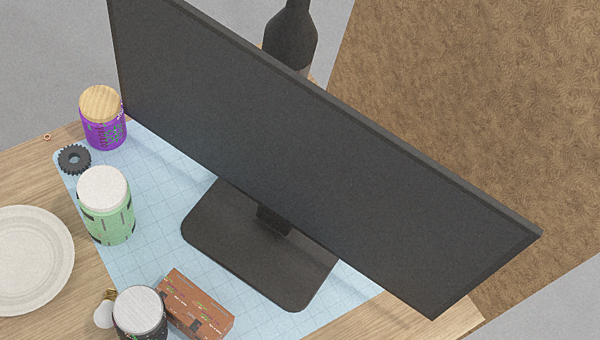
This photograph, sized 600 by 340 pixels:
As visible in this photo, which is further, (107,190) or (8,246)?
(8,246)

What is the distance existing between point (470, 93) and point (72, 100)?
4.244 feet

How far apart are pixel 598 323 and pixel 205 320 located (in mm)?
1419

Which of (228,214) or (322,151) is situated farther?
(228,214)

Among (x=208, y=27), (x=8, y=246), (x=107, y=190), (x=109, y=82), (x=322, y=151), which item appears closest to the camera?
(x=208, y=27)

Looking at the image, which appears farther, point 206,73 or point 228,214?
point 228,214

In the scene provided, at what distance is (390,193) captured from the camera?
0.74 meters

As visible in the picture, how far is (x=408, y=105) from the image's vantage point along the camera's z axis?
1270 mm

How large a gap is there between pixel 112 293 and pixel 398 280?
1.263 ft

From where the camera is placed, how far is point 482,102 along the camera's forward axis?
1.08 metres

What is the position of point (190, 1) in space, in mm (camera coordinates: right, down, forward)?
(-349, -539, 2214)

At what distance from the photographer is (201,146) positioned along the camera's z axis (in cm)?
93.0

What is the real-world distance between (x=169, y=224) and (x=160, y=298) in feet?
0.65

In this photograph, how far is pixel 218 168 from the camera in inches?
37.45

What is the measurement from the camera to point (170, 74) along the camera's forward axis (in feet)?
2.70

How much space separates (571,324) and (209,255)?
1311 mm

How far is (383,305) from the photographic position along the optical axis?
1011 mm

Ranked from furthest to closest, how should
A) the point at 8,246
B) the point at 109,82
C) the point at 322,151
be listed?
the point at 109,82 → the point at 8,246 → the point at 322,151

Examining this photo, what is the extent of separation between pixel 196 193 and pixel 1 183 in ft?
0.92

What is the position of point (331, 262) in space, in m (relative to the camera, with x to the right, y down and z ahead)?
(0.046, 0.135, 1.016)

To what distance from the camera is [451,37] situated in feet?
3.53

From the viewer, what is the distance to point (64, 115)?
197.1 centimetres

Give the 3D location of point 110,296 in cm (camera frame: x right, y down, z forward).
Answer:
(-25.7, 17.1, 93.8)
